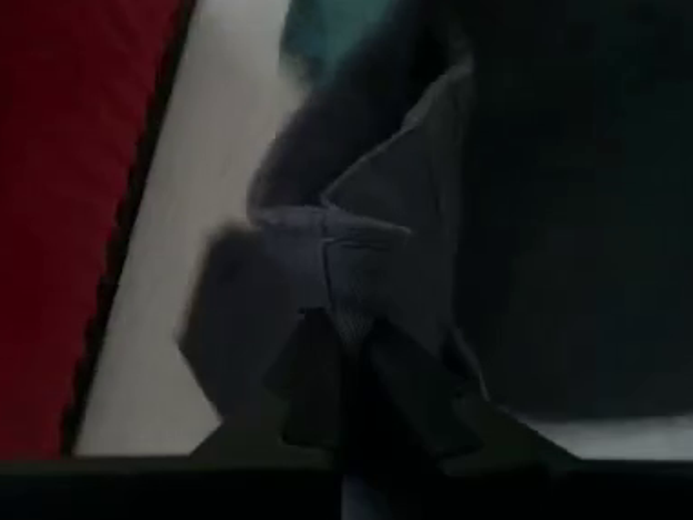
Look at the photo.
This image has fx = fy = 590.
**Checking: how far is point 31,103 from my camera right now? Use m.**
0.346 metres

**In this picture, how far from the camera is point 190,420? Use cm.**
41.6 centimetres

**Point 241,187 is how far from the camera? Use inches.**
18.7 inches

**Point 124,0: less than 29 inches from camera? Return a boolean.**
True

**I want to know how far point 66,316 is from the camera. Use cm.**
39.9 centimetres

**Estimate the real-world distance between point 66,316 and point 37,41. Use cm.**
18.2 centimetres

